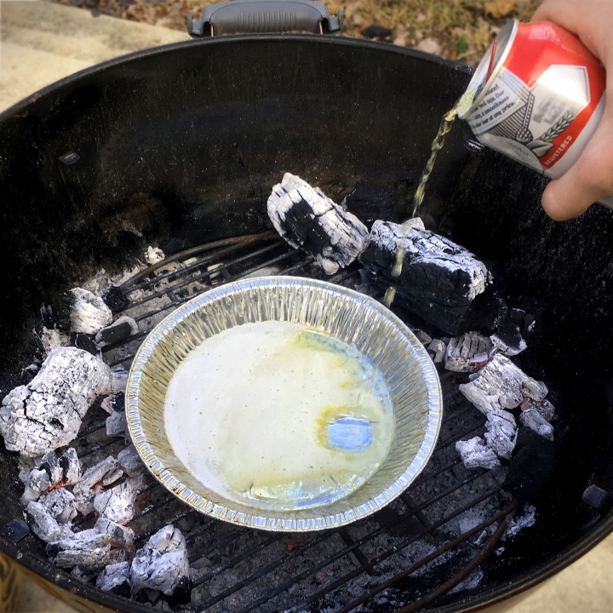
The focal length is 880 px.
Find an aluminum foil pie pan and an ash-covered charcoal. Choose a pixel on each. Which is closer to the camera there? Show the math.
Aluminum foil pie pan: pixel (292, 425), depth ≈ 59.8 cm
Ash-covered charcoal: pixel (426, 272), depth ≈ 65.7 cm
Compare the depths: 59.8 < 65.7
Closer to the camera: aluminum foil pie pan
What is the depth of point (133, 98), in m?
0.670
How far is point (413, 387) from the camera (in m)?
0.607
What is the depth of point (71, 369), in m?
0.621
